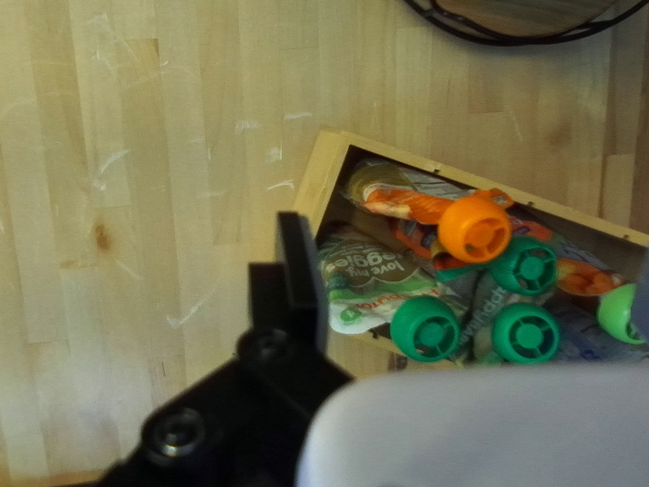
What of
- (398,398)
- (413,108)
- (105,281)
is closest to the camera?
(398,398)

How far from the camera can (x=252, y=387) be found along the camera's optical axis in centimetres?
11.1

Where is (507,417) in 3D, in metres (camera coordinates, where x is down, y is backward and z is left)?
(0.024, -0.088, -0.024)

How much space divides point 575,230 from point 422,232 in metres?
0.15

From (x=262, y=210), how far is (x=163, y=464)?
0.35m

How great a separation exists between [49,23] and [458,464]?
0.39m

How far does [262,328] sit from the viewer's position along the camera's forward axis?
0.398ft

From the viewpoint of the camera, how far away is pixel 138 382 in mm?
451

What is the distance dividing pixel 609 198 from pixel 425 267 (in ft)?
0.73

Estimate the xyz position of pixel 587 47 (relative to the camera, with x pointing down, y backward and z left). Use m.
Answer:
(-0.147, -0.485, -0.194)

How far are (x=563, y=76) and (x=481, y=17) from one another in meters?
0.08

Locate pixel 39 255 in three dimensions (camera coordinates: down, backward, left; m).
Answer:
(0.009, -0.407, 0.202)

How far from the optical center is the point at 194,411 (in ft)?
0.34

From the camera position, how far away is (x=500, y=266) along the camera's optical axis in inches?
13.12

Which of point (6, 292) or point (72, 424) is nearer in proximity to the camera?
point (6, 292)

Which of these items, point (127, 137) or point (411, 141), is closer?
point (127, 137)

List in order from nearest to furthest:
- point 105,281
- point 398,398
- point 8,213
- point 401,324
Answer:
point 398,398 < point 401,324 < point 8,213 < point 105,281

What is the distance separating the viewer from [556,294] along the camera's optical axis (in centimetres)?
40.7

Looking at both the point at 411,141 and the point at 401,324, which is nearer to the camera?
the point at 401,324

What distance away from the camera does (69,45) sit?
1.247 feet

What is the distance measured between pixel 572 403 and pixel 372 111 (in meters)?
0.38

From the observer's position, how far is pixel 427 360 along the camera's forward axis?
31.2cm

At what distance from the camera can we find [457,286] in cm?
36.6
